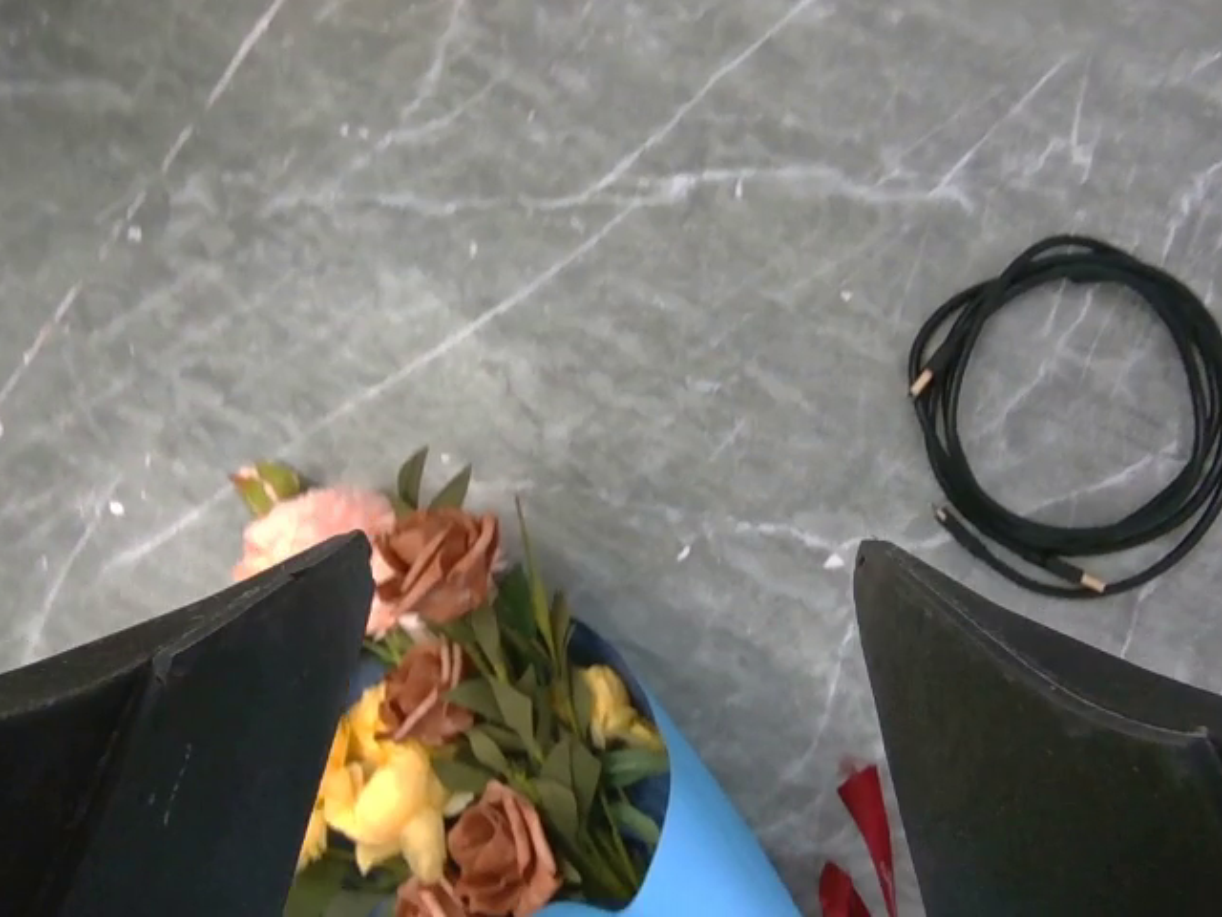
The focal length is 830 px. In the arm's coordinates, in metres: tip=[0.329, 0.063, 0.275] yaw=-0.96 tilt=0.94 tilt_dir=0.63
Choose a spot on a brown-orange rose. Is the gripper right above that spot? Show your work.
Brown-orange rose: at (508, 883)
Going straight down, the gripper lands at: (645, 528)
Gap right in the image: about -0.053 m
Gap up in the image: about -0.141 m
Image right, in the arm's axes = (cos(yaw), sin(yaw)) = (cos(-0.96), sin(-0.96)) = (0.574, -0.819)
Image up, in the arm's axes = (-sin(yaw), cos(yaw)) = (0.819, 0.574)
Move = gap right * image right + gap up * image up = -0.053 * (0.574, -0.819) + (-0.141) * (0.819, 0.574) = (-0.146, -0.038) m
Goal = tip + move = (0.329, 0.063) + (-0.146, -0.038) = (0.183, 0.025) m
Distance to move = sqrt((-0.146)^2 + (-0.038)^2) = 0.151 m
Lined up (within 0.02 m)? 0.151 >= 0.02, so no
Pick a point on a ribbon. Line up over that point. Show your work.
Ribbon: at (863, 788)
Going straight down, the gripper lands at: (645, 528)
Gap right in the image: about 0.108 m
Gap up in the image: about -0.127 m
Image right, in the arm's axes = (cos(yaw), sin(yaw)) = (cos(-0.96), sin(-0.96)) = (0.574, -0.819)
Image up, in the arm's axes = (-sin(yaw), cos(yaw)) = (0.819, 0.574)
Move = gap right * image right + gap up * image up = 0.108 * (0.574, -0.819) + (-0.127) * (0.819, 0.574) = (-0.042, -0.161) m
Goal = tip + move = (0.329, 0.063) + (-0.042, -0.161) = (0.287, -0.098) m
Distance to move = sqrt((-0.042)^2 + (-0.161)^2) = 0.166 m
Lined up before moving (within 0.02 m)? 0.166 >= 0.02, so no
